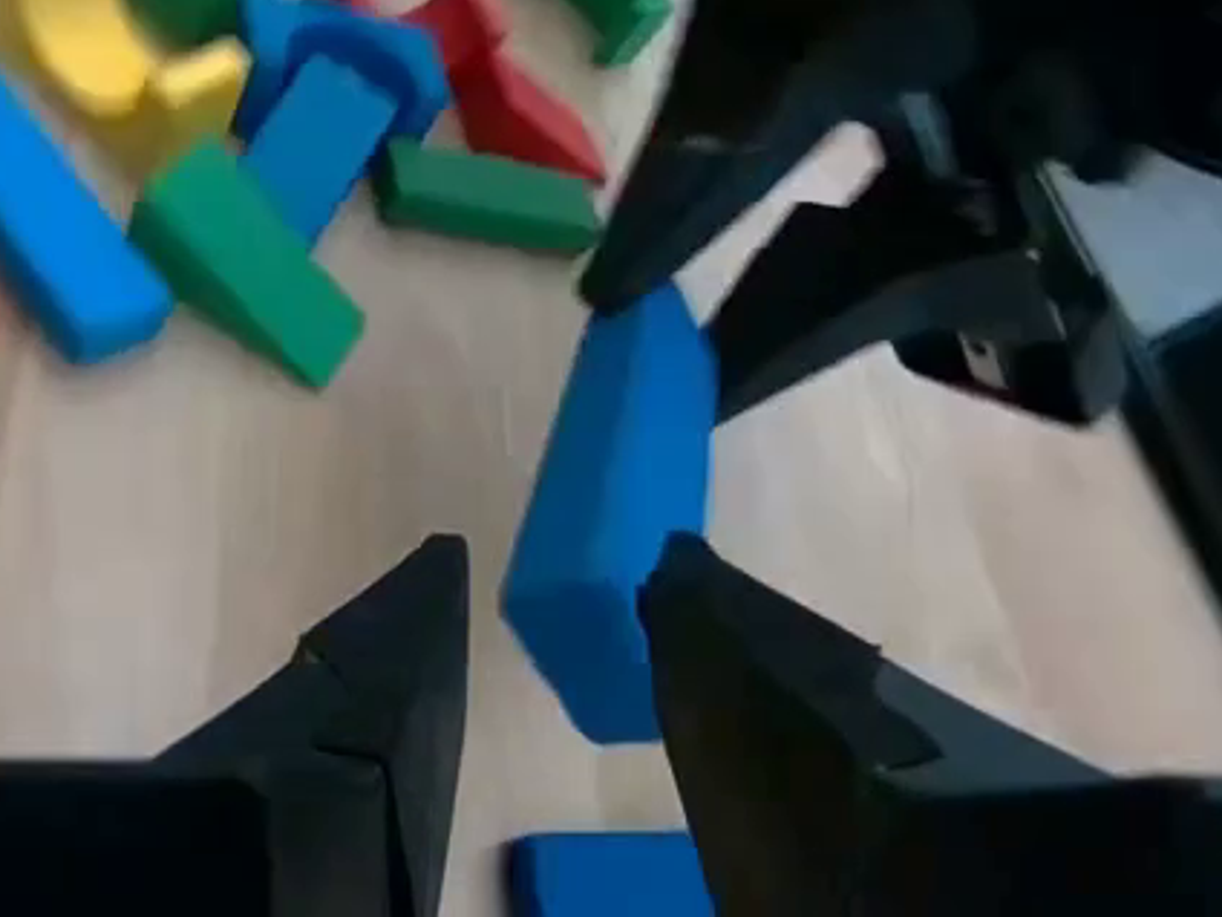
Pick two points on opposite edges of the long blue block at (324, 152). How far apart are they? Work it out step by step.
Real span ~ 3.0 cm
Edge pixels: (268, 115), (359, 176)
Span in the image = sqrt((359 - 268)**2 + (176 - 115)**2) = 110 px
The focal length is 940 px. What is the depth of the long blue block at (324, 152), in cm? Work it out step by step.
Depth = focal length * real span / span in the image = 940 * 3.0 / 110 = 25.6 cm
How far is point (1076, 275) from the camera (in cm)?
20.6
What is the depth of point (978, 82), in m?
0.18
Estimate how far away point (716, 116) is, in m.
0.17
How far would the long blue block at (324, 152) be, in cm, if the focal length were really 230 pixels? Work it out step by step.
Depth = focal length * real span / span in the image = 230 * 3.0 / 110 = 6.3 cm
